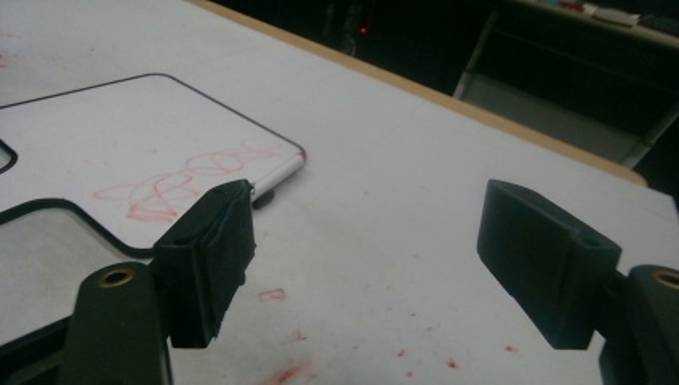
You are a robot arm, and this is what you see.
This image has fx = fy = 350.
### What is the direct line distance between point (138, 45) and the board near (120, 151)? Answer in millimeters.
226mm

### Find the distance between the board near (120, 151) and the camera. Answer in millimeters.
257mm

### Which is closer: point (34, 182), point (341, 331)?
point (341, 331)

